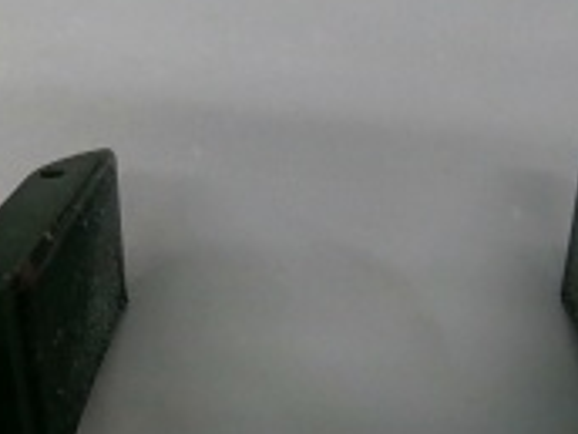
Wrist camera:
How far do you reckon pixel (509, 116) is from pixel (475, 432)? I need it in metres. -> I'd say 0.05 m.
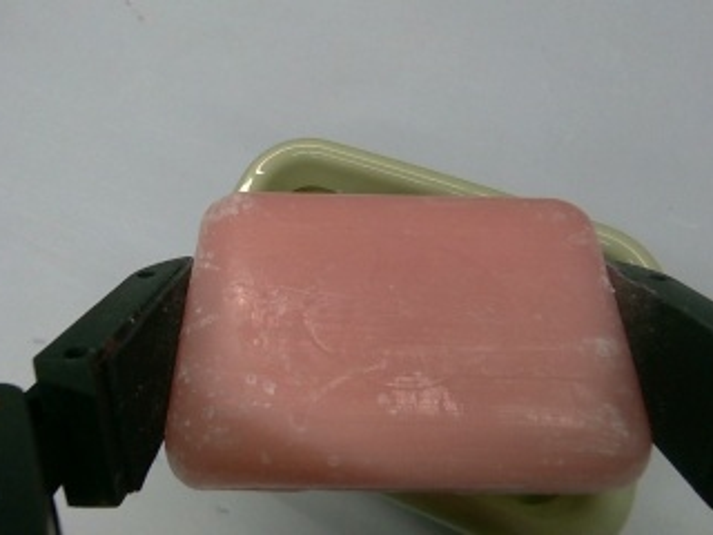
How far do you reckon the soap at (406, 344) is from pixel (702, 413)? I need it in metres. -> I'd say 0.04 m.
